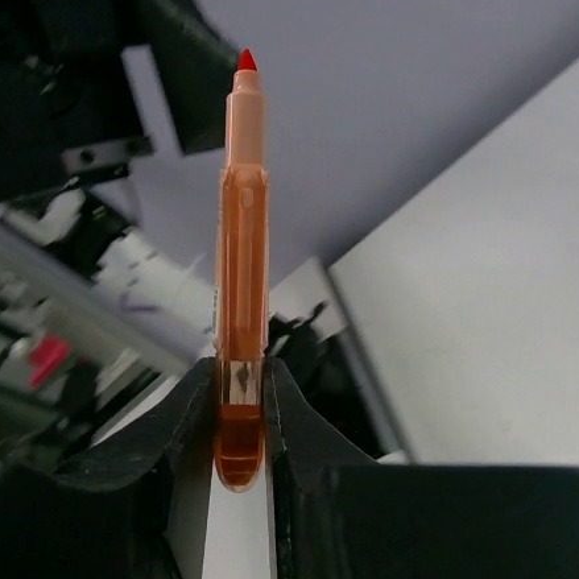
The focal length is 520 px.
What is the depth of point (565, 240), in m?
0.525
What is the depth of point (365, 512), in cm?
3.2
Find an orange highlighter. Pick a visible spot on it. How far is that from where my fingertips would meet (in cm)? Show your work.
Where the fingertips would meet: at (240, 369), depth ≈ 14.9 cm
Orange highlighter: at (242, 272), depth ≈ 12.4 cm
Forward = object depth - fingertip depth = 12.4 - 14.9 = -2.5 cm
Right of the fingertips ≈ 0.1 cm
Down from the fingertips ≈ -2.6 cm
Total distance = √(forward² + right² + down²) = √((-2.5)² + 0.1² + (-2.6)²) = 3.6 cm
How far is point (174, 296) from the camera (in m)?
0.554
